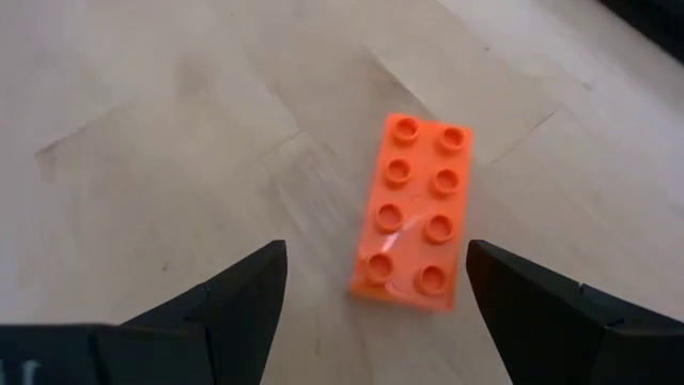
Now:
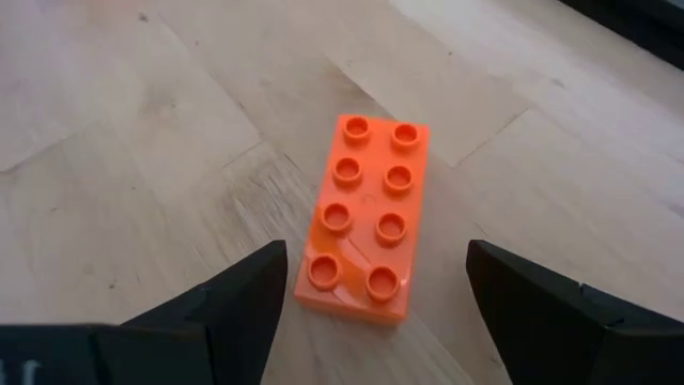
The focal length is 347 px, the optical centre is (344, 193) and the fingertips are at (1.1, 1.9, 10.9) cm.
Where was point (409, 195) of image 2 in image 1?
[455, 197]
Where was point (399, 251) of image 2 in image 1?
[446, 251]
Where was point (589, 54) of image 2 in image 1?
[615, 54]
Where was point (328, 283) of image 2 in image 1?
[381, 280]
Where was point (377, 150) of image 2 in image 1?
[426, 152]
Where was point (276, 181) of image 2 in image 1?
[318, 171]
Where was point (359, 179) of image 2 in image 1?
[409, 180]
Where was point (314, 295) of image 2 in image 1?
[366, 291]
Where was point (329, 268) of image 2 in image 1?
[381, 266]
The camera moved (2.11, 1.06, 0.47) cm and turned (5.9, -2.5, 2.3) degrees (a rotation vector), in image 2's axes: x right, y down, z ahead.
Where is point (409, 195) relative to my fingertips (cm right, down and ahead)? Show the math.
Same point in image 1: (455, 197)
Lens distortion: small
Corrected for the turn = (455, 197) rotated by (-5.9, 2.5, -2.3) degrees = (473, 228)
Shift in x = 473 - 409 = 64 px
Pixels from centre = 473 - 344 = 129 px
Depth = (focal length * move right - pixels from centre * move ahead) / shift = (347 * 2.11 - 129 * 0.47) / 64 = (732.17 - 60.63) / 64 = 671.54 / 64 = 10.5 cm
Right of the camera = (x - centre x) * depth / focal length = (409 - 344) * 10.5 / 347 = 2.0 cm
Down from the camera = (y - centre y) * depth / focal length = (195 - 193) * 10.5 / 347 = 0.1 cm
From the fingertips = (right, down, depth) - fingertips = (2.0, 0.1, 10.5) - (1.1, 1.9, 10.9) = (0.9, -1.8, -0.4) cm
Is that point where the fingertips would close? no
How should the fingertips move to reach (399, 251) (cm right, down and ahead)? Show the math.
Same point in image 1: (446, 251)
Lens distortion: small
Corrected for the turn = (446, 251) rotated by (-5.9, 2.5, -2.3) degrees = (468, 285)
Shift in x = 468 - 399 = 69 px
Pixels from centre = 468 - 344 = 124 px
Depth = (focal length * move right - pixels from centre * move ahead) / shift = (347 * 2.11 - 124 * 0.47) / 69 = (732.17 - 58.28) / 69 = 673.89 / 69 = 9.8 cm
Right of the camera = (x - centre x) * depth / focal length = (399 - 344) * 9.8 / 347 = 1.6 cm
Down from the camera = (y - centre y) * depth / focal length = (251 - 193) * 9.8 / 347 = 1.6 cm
From the fingertips = (right, down, depth) - fingertips = (1.6, 1.6, 9.8) - (1.1, 1.9, 10.9) = (0.5, -0.3, -1.1) cm
Is that point where the fingertips would close? yes
